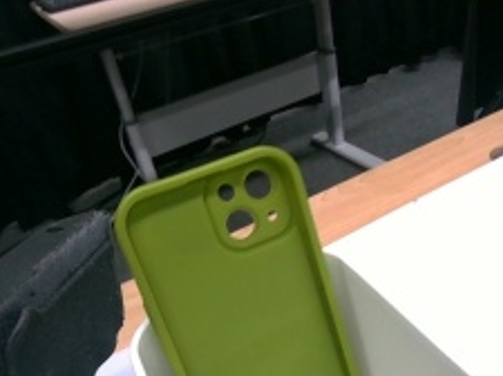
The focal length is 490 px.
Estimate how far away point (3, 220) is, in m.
1.772
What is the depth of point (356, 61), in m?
2.308
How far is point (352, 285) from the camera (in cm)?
21.1
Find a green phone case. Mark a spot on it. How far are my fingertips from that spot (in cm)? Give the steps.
Where the fingertips would meet: at (316, 234), depth: about 10.8 cm
Green phone case: at (233, 285), depth: about 20.6 cm
Ahead = object depth - fingertip depth = 20.6 - 10.8 = 9.8 cm
Right of the fingertips: about -3.1 cm
Down from the fingertips: about 1.7 cm
Distance = sqrt(ahead^2 + right^2 + down^2) = sqrt(9.8^2 + (-3.1)^2 + 1.7^2) = 10.4 cm
